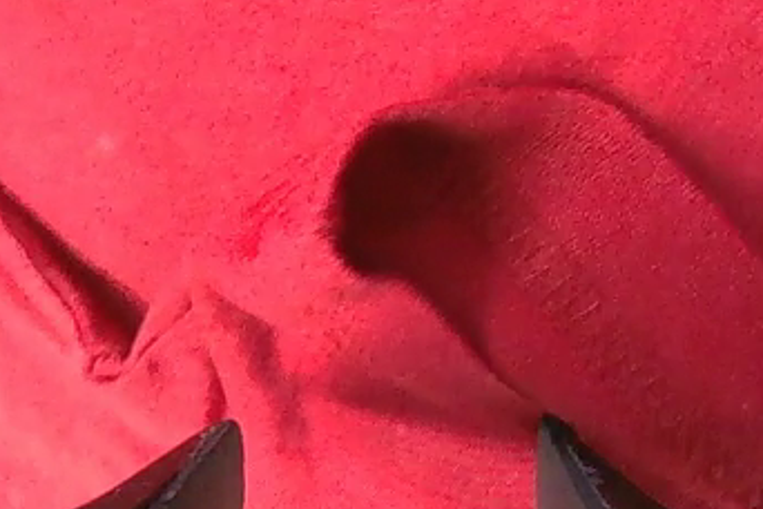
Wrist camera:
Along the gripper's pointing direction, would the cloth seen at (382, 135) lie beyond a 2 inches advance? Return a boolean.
False
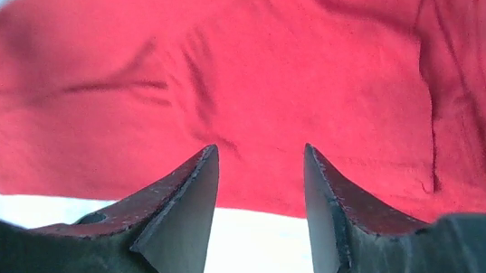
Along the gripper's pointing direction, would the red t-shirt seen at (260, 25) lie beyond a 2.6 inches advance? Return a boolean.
True
